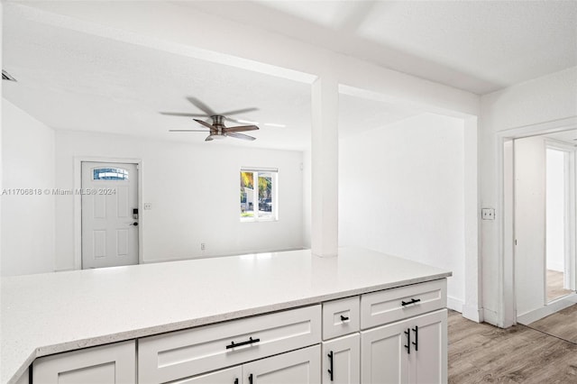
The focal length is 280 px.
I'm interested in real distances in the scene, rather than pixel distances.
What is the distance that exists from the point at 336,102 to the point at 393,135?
2405mm

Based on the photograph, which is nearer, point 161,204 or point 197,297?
point 197,297

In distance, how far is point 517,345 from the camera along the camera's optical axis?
8.15ft

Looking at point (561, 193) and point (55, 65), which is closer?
point (55, 65)

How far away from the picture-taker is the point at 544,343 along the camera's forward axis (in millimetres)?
2518

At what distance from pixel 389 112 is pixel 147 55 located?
9.10 feet

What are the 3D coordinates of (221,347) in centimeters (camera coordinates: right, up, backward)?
(-25, -59, -107)

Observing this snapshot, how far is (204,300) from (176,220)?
15.3 ft

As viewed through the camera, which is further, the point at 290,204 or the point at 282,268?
the point at 290,204

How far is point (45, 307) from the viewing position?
108 cm

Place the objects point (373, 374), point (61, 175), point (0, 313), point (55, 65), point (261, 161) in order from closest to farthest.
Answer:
point (0, 313) < point (373, 374) < point (55, 65) < point (61, 175) < point (261, 161)

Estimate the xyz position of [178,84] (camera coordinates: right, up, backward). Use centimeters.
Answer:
(-103, 101, -266)

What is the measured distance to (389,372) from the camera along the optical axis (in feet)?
4.75

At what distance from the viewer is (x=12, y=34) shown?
1822mm

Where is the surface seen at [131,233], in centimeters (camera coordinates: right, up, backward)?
(-288, -75, -519)

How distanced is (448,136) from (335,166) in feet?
6.81

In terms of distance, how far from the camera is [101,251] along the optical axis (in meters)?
4.98

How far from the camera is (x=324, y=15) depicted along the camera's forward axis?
65.6 inches

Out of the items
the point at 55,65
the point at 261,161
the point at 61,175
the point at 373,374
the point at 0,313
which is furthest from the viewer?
the point at 261,161

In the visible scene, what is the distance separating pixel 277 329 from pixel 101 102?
3.34m

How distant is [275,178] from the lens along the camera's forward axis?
6516 millimetres

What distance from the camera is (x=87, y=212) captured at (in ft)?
16.0

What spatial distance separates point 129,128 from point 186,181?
144 centimetres
